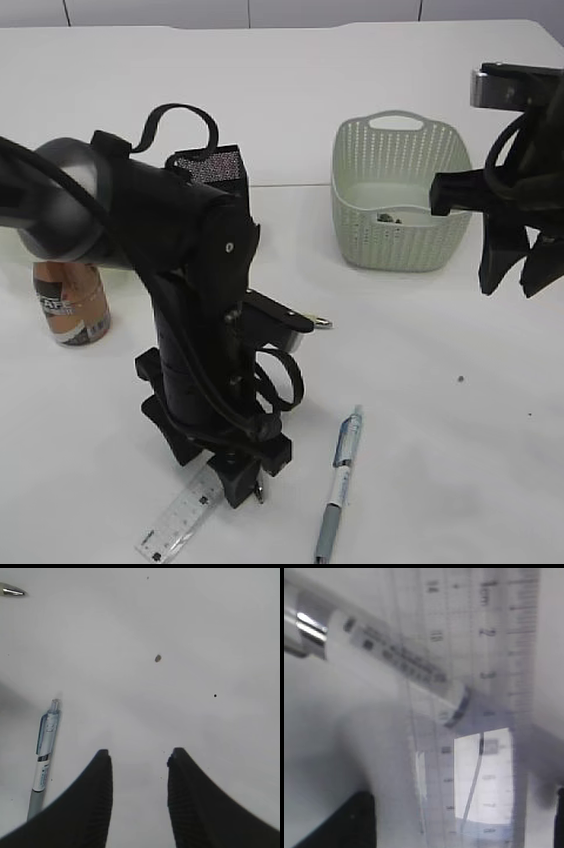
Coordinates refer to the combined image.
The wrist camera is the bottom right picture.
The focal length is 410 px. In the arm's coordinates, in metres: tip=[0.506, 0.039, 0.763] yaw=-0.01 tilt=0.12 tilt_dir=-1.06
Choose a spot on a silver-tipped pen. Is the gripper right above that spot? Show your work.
Silver-tipped pen: pixel (389, 651)
Spot straight below the gripper: (464, 818)
Offset right in the image ≈ -0.018 m
Offset up in the image ≈ 0.054 m
Image right, in the arm's axes = (cos(yaw), sin(yaw)) = (cos(-0.01), sin(-0.01)) = (1.000, -0.010)
Image up, in the arm's axes = (-sin(yaw), cos(yaw)) = (0.010, 1.000)
Move = offset right × image right + offset up × image up = -0.018 × (1.000, -0.010) + 0.054 × (0.010, 1.000) = (-0.017, 0.054) m
Target = tip + move = (0.506, 0.039) + (-0.017, 0.054) = (0.489, 0.093) m
Length of the move = √((-0.017)² + 0.054²) = 0.057 m
Lined up (within 0.02 m)? 0.057 ≥ 0.02, so no
